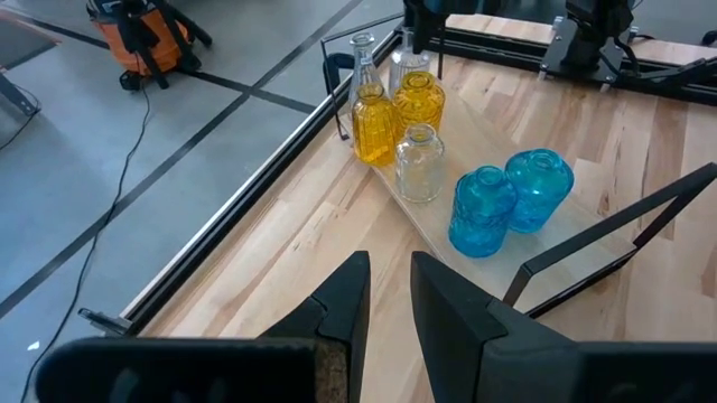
Operator: If you removed whichever of the blue vase @ (486,197) or the yellow vase @ (374,113) is further right in the image, which would remain?
Robot: the yellow vase
Operator: Does a push to the left in the image carry the blue vase @ (486,197) away from or toward the yellow vase @ (374,113)?
Robot: toward
